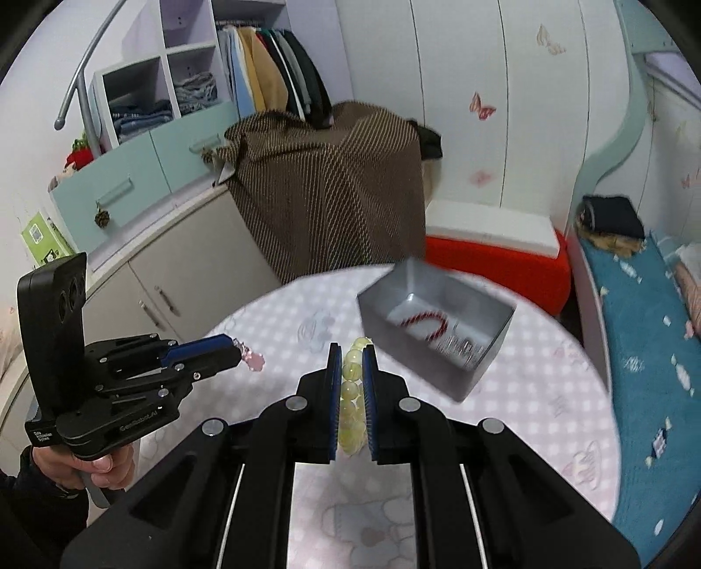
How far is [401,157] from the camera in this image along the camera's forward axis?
0.799 m

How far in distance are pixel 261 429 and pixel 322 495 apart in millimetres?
195

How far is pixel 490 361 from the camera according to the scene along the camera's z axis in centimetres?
25.7

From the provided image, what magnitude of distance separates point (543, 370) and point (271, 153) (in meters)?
0.809

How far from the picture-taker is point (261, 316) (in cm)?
38.5

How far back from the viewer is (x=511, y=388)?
0.769 feet

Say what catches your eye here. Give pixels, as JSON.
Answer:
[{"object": "yellow bead bracelet", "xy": [351, 394]}]

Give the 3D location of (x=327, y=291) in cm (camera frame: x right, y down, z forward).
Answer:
(-3.5, 0.9, 40.4)

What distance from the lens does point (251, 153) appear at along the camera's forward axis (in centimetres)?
75.1

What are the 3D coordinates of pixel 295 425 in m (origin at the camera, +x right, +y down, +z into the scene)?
(-0.016, 0.042, 0.071)

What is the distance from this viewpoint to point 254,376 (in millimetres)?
305

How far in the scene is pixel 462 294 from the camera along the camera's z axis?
0.944 ft

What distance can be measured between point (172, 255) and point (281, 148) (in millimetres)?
458

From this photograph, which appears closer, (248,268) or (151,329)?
(151,329)

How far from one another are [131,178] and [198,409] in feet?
2.447

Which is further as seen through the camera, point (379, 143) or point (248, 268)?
point (248, 268)

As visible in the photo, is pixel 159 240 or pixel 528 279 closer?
pixel 159 240

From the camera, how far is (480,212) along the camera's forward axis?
114.6cm
